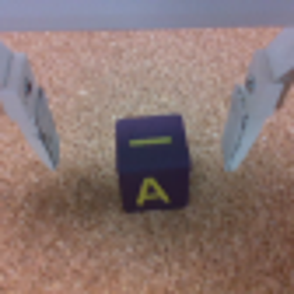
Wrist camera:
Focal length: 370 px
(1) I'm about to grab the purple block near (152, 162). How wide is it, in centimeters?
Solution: 3.2 cm
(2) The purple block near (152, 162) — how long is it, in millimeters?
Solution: 46 mm
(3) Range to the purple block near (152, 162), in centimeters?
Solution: 16.8 cm
